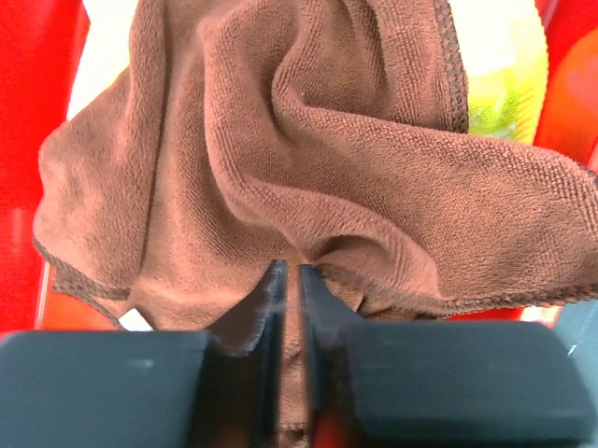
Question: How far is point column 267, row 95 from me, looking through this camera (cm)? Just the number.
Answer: 14.8

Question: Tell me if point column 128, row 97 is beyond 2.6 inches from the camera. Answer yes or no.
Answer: Yes

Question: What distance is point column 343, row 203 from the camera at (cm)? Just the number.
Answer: 13.6

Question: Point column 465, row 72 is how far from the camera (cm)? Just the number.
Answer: 13.4

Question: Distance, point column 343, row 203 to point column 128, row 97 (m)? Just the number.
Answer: 0.109

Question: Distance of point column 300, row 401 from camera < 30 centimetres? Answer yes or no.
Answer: Yes

